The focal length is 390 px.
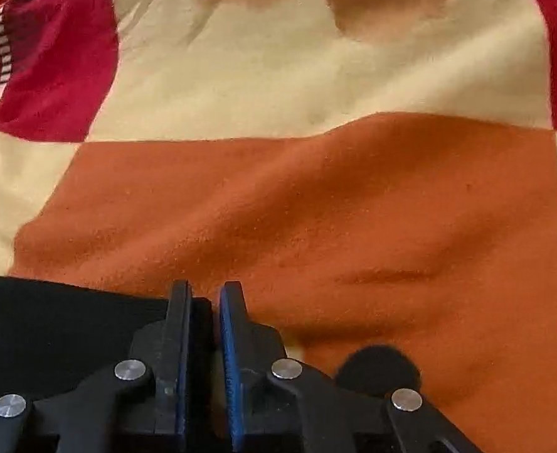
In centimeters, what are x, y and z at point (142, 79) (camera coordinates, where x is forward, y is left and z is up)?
(20.4, 7.7, 8.6)

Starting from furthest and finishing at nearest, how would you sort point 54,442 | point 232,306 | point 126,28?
point 126,28
point 232,306
point 54,442

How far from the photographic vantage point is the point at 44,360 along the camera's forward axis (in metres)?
0.11

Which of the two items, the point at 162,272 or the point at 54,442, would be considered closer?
the point at 54,442

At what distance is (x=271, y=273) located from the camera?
0.14m

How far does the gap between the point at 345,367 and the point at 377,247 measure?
1.73 inches

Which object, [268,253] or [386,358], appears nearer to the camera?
[386,358]

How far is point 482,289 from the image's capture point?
0.12 metres

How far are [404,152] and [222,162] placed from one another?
7.9 cm

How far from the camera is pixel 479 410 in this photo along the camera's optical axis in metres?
0.10

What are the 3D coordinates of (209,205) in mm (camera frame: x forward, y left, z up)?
(153, 28, 8)

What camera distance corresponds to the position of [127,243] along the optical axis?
5.94 inches

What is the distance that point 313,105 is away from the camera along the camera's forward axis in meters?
0.17

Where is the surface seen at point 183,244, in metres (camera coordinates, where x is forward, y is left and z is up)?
(0.144, 0.036, -0.007)

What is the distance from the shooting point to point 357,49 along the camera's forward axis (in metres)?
0.17

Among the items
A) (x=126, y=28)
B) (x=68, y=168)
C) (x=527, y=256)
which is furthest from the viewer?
(x=126, y=28)

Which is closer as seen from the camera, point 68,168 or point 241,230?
point 241,230

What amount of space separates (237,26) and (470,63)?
12.1cm

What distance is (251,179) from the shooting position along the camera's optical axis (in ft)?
0.51

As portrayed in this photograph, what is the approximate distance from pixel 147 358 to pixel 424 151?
12.8 cm

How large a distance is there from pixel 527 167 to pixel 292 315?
4.80 inches

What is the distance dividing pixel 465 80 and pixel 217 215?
4.94 inches

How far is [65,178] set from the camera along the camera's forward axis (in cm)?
17.8
